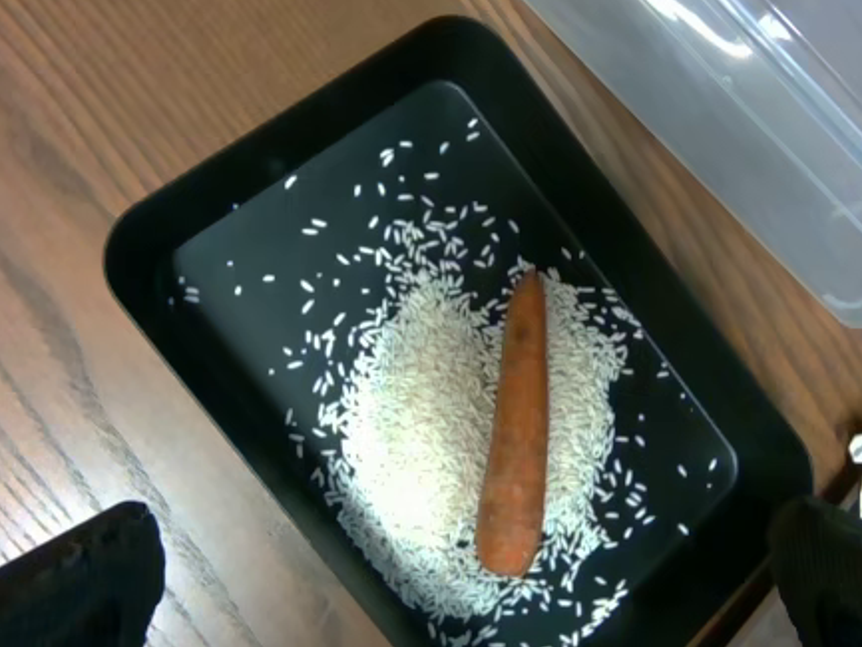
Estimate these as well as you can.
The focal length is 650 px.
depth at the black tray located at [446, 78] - 12 inches.
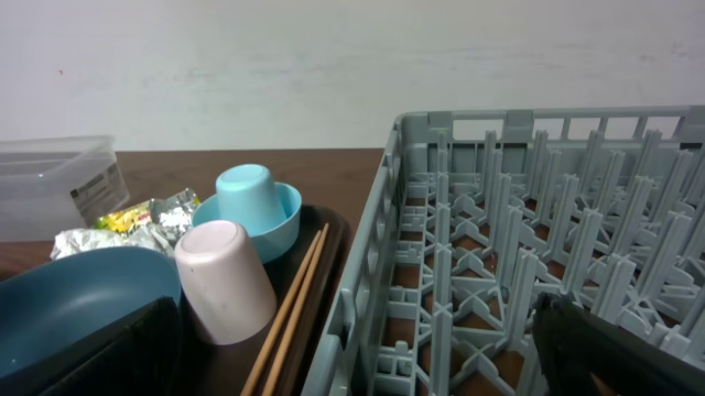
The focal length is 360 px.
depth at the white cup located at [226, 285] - 11 inches.
